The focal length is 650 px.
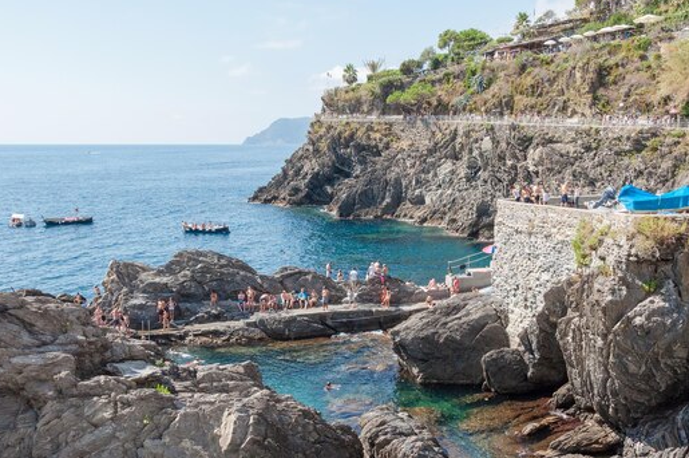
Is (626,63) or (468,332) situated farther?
(626,63)

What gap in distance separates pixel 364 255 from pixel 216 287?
874 inches

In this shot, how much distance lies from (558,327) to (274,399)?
10.5m

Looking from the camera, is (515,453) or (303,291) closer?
(515,453)

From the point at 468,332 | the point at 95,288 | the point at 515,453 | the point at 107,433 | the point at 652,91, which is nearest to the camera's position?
the point at 107,433

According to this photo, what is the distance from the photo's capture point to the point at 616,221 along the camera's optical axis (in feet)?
66.6

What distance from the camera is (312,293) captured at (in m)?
38.9

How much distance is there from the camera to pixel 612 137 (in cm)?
5454

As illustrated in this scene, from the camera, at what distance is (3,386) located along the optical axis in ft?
59.0

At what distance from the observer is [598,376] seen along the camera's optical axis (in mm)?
20481

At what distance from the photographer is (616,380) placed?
64.4ft

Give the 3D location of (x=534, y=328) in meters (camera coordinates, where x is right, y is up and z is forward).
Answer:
(7.25, -3.80, 24.62)

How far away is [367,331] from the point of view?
36558 millimetres

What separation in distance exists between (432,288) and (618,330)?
2077 cm

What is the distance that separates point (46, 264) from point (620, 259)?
54.4 m

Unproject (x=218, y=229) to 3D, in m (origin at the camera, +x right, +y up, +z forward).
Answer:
(-14.69, -0.09, 75.84)

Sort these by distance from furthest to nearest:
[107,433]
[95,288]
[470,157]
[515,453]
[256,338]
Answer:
1. [470,157]
2. [95,288]
3. [256,338]
4. [515,453]
5. [107,433]

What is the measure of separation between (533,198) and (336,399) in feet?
39.1

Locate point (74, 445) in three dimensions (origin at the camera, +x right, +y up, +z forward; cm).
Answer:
(-691, -552, 1649)

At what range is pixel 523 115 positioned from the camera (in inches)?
2798

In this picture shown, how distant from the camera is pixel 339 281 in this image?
4350 cm

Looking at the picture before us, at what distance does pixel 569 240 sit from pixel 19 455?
18340 millimetres

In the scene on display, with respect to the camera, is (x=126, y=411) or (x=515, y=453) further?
(x=515, y=453)
